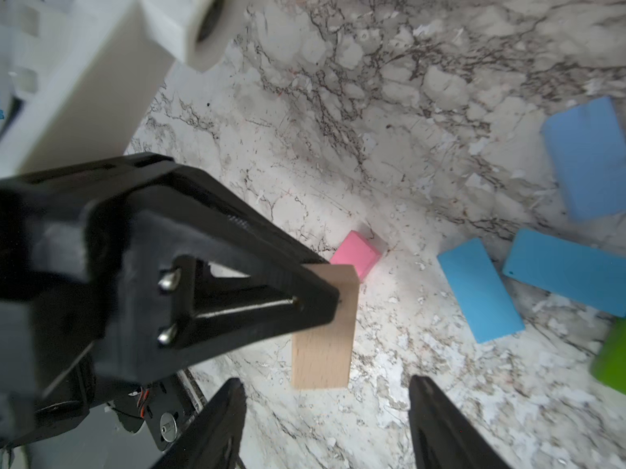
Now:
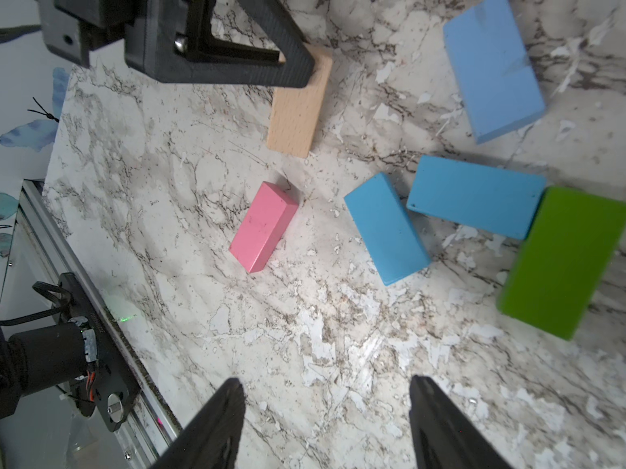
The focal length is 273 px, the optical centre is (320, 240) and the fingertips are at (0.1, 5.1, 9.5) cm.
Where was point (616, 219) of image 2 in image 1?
out of view
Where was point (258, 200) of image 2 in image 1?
[344, 247]
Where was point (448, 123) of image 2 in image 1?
[542, 199]
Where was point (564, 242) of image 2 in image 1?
out of view
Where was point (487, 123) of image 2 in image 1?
[590, 210]
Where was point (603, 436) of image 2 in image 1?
out of view
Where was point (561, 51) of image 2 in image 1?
out of view
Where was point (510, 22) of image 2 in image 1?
[613, 123]
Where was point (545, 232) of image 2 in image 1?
out of view
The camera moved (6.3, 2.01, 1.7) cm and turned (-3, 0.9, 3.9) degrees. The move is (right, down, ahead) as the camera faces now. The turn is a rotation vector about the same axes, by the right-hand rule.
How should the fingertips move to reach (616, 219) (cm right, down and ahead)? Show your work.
In image 1: out of view, so can't triangulate
Estimated depth: about 11.4 cm
Right of the camera = (x - centre x) * depth / focal length = (616 - 320) * 11.4 / 273 = 12.4 cm
Down from the camera = (y - centre y) * depth / focal length = (219 - 240) * 11.4 / 273 = -0.9 cm
From the fingertips = (right, down, depth) - fingertips = (12.4, -0.9, 11.4) - (0.1, 5.1, 9.5) = (12.3, -6.0, 1.9) cm
Would the fingertips close on that exact spot? no
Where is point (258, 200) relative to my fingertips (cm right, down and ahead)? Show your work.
In image 1: (344, 247)
Lens distortion: small
With the camera's turn undone = (344, 247) rotated by (3, -0.9, -3.9) degrees = (340, 231)
Parallax in x = 340 - 258 = 82 px
Pixels from centre = 340 - 320 = 20 px
Depth = (focal length * move right - pixels from centre * move ahead) / parallax = (273 * 6.3 - 20 * 1.7) / 82 = (1719.9 - 34) / 82 = 1685.9 / 82 = 20.6 cm
Right of the camera: about -4.7 cm
Down from the camera: about -2.8 cm
From the fingertips = (right, down, depth) - fingertips = (-4.7, -2.8, 20.6) - (0.1, 5.1, 9.5) = (-4.8, -7.9, 11.1) cm
Would the fingertips close on that exact spot? no
